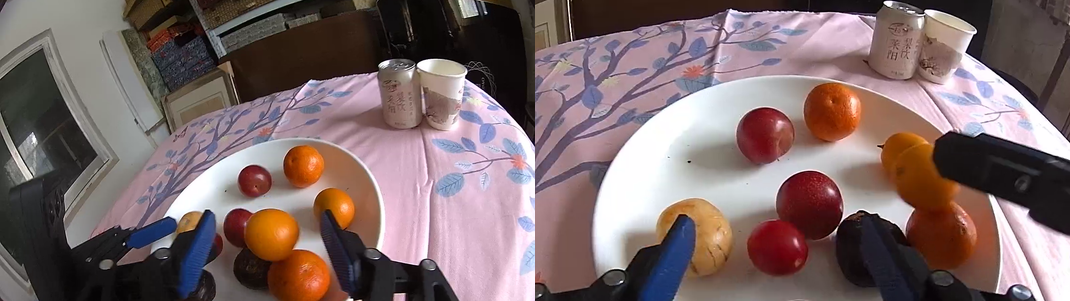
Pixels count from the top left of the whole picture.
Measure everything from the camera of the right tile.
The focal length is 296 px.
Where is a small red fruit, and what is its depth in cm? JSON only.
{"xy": [777, 247], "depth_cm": 14.1}
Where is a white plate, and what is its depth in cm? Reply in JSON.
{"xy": [628, 195], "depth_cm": 16.8}
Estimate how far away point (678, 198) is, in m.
0.190
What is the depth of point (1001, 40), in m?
1.103
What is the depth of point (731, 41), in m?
0.389
